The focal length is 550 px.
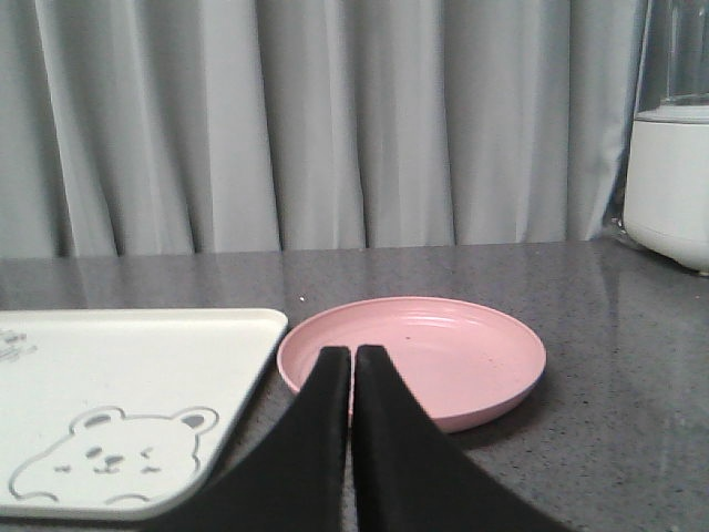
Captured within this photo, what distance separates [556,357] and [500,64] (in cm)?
44.9

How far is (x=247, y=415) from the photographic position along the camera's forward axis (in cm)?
39.0

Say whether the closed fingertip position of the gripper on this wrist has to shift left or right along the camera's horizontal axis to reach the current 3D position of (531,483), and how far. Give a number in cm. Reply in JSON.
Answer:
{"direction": "right", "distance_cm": 9.9}

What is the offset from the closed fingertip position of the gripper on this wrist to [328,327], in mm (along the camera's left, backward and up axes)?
(23, -364, -38)

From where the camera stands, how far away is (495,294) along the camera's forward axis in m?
0.599

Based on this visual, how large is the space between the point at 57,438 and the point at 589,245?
0.668 metres

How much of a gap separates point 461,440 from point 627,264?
43.0cm

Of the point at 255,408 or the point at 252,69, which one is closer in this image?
the point at 255,408

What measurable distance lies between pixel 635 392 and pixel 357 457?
362 mm

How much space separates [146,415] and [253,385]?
76 mm

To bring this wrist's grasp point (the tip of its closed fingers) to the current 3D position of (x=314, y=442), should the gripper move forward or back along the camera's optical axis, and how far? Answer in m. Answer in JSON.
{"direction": "back", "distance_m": 0.042}

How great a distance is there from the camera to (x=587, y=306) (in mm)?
552

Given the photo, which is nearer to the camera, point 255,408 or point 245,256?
point 255,408

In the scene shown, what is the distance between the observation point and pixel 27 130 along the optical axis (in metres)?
0.811

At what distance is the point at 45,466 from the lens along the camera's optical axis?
1.123ft

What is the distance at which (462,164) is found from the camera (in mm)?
785

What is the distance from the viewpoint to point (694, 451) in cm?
33.0

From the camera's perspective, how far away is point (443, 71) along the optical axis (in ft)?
2.395

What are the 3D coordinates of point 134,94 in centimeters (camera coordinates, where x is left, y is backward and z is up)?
(30.7, -77.2, 21.9)

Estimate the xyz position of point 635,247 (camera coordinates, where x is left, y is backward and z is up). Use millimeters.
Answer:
(-370, -727, 4)

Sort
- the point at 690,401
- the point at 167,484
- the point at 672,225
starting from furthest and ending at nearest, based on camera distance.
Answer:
1. the point at 672,225
2. the point at 690,401
3. the point at 167,484

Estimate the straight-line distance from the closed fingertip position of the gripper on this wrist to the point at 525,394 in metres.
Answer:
0.268

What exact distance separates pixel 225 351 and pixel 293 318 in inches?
3.72

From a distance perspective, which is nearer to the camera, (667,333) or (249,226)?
(667,333)

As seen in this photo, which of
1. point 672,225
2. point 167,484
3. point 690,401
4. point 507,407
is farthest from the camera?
point 672,225

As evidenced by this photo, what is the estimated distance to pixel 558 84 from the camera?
0.732m

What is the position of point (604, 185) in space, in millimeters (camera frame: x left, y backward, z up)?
(-345, -763, 90)
